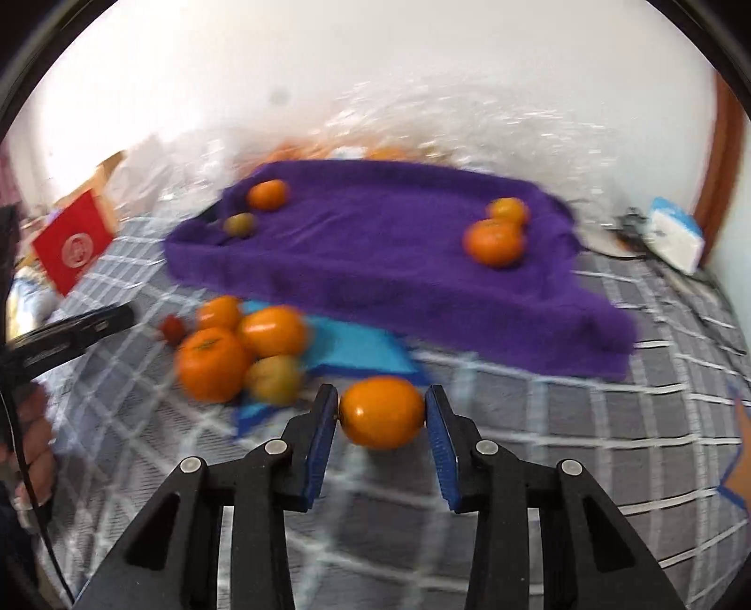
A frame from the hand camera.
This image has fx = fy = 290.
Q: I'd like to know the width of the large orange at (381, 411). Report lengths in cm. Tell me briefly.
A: Approximately 3cm.
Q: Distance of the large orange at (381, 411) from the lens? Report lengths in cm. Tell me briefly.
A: Somewhere near 10cm.
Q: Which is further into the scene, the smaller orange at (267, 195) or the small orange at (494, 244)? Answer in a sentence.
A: The smaller orange is the farther one.
